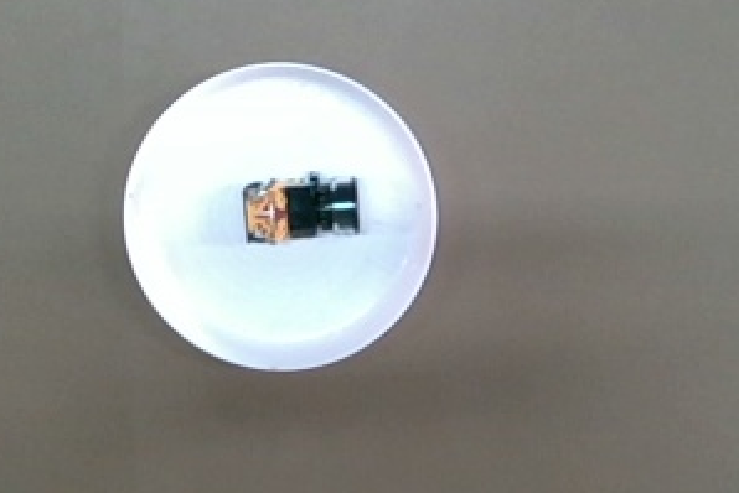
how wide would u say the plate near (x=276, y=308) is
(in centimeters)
The plate near (x=276, y=308) is roughly 18.4 cm across.

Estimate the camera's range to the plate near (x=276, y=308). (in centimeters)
Along the camera's viewing axis, the plate near (x=276, y=308) is 59.7 cm out.

